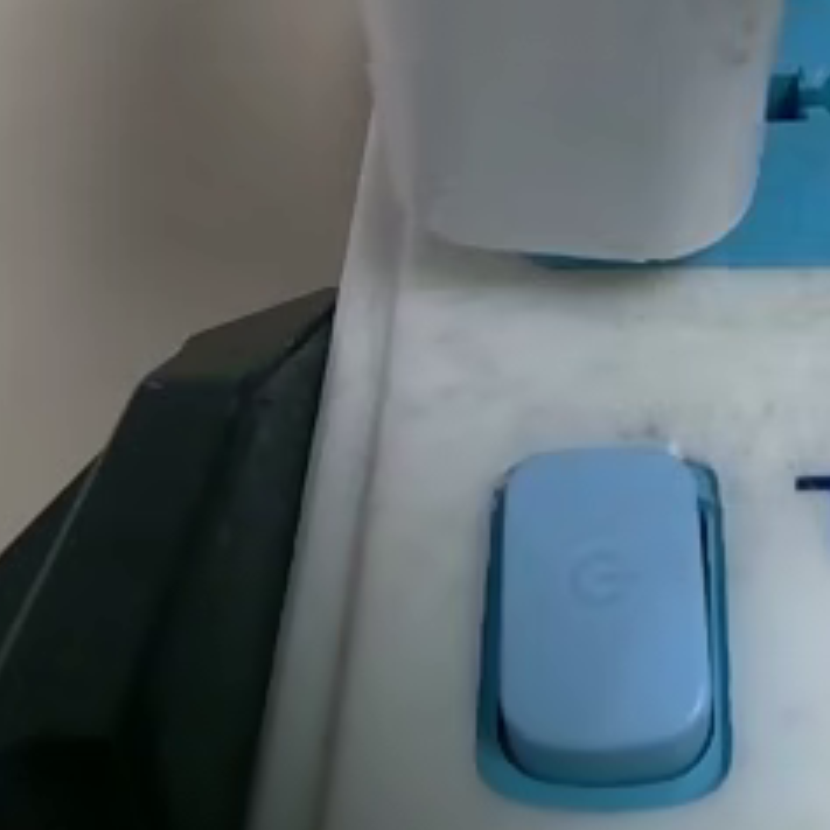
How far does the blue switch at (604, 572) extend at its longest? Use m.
0.018 m
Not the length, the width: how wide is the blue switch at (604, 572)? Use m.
0.011 m
